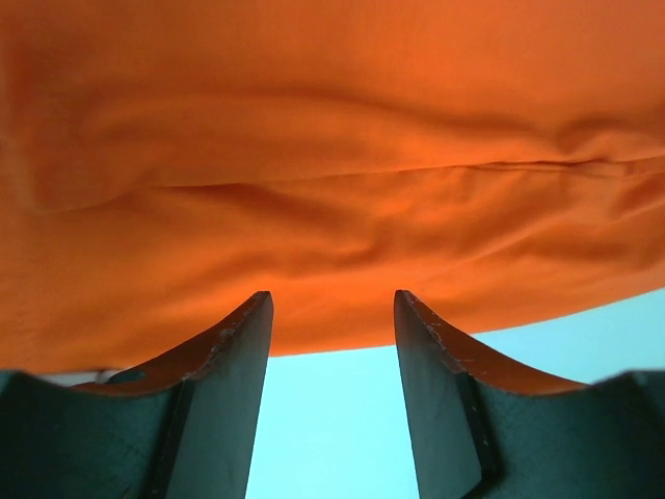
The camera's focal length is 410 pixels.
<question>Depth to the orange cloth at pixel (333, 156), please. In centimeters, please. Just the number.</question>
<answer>16.0</answer>
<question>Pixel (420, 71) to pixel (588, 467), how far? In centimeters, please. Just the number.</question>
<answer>14.5</answer>
